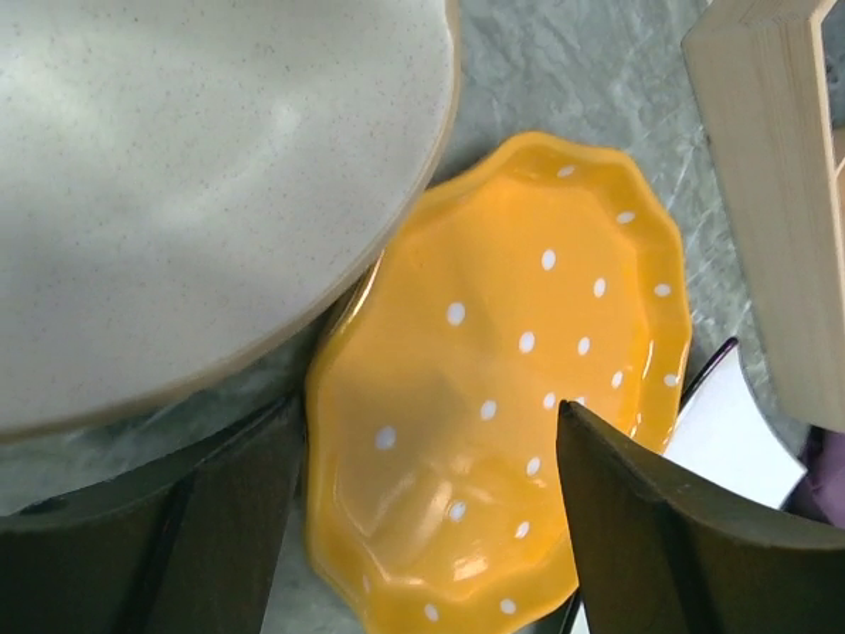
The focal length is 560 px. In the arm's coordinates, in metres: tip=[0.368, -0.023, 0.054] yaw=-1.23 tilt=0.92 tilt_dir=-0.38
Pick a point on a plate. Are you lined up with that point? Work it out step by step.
Plate: at (528, 291)
Where the gripper would land if lowered straight down: (372, 384)
Offset right in the image ≈ 0.067 m
Offset up in the image ≈ 0.023 m
Image right, in the arm's axes = (cos(yaw), sin(yaw)) = (cos(-1.23), sin(-1.23)) = (0.334, -0.942)
Image up, in the arm's axes = (-sin(yaw), cos(yaw)) = (0.942, 0.334)
Move = offset right × image right + offset up × image up = 0.067 × (0.334, -0.942) + 0.023 × (0.942, 0.334) = (0.044, -0.055) m
New position = tip + move = (0.368, -0.023) + (0.044, -0.055) = (0.412, -0.078) m
Distance to move = √(0.044² + (-0.055)²) = 0.070 m
Lined up (within 0.02 m)? 0.070 ≥ 0.02, so no
